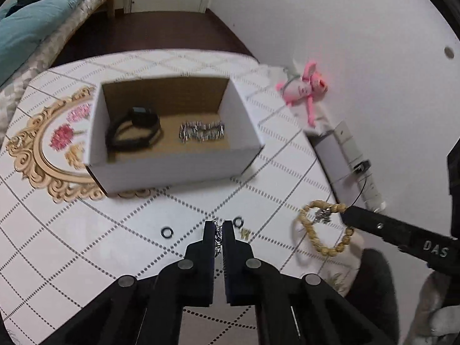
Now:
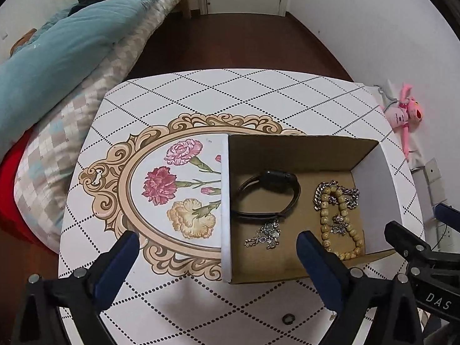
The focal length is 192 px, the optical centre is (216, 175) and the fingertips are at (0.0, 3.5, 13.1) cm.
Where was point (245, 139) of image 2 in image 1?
[112, 85]
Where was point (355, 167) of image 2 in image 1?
[219, 108]
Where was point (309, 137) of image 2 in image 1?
[163, 79]
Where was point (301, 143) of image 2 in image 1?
[159, 84]
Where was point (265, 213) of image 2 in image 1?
[132, 139]
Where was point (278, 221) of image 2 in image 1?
[147, 149]
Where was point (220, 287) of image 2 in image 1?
[102, 205]
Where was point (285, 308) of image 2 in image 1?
[161, 222]
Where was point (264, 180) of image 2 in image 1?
[133, 118]
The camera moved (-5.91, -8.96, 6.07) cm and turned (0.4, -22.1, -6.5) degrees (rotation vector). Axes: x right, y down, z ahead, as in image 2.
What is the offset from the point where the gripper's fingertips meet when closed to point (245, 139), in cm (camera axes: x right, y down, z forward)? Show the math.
Same point in image 1: (112, 85)
Lens distortion: too large to triangulate
Depth ≈ 17.0 cm
Right of the camera = (x - centre x) · depth / focal length = (245 - 216) · 17.0 / 192 = 2.6 cm
Down from the camera = (y - centre y) · depth / focal length = (139 - 175) · 17.0 / 192 = -3.2 cm
Offset = (right, down, depth) - fingertips = (2.6, -3.2, 17.0) - (0.0, 3.5, 13.1) = (2.6, -6.7, 3.9) cm
Between the fingers? no
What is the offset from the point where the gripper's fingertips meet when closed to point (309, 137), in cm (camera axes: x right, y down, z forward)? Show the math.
Same point in image 1: (163, 79)
Lens distortion: too large to triangulate
Depth ≈ 16.4 cm
Right of the camera ≈ 8.8 cm
Down from the camera ≈ -3.6 cm
Offset = (right, down, depth) - fingertips = (8.8, -3.6, 16.4) - (0.0, 3.5, 13.1) = (8.8, -7.1, 3.3) cm
Between the fingers? no
